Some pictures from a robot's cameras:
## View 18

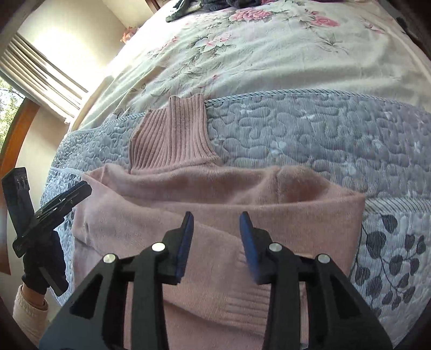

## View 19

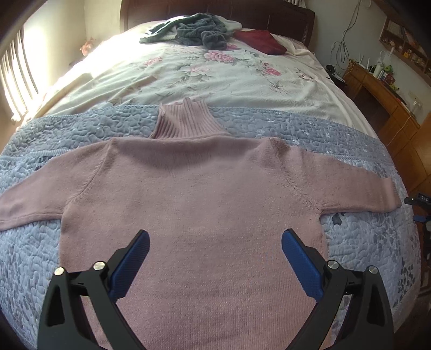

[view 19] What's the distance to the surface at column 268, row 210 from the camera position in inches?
around 10.5 in
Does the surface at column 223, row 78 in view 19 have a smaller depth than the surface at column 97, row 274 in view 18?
no
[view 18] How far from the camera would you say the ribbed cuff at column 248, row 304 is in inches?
around 4.9 in
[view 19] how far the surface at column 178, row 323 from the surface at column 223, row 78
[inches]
around 26.3 in
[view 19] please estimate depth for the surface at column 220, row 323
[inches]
around 6.4 in
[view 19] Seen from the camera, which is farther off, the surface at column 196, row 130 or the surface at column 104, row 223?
the surface at column 196, row 130
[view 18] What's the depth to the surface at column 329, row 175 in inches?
around 6.0 in
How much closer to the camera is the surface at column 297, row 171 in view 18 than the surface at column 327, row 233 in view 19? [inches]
3.6 in
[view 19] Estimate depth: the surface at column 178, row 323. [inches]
around 6.1 in
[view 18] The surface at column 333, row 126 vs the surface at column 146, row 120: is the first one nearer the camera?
yes
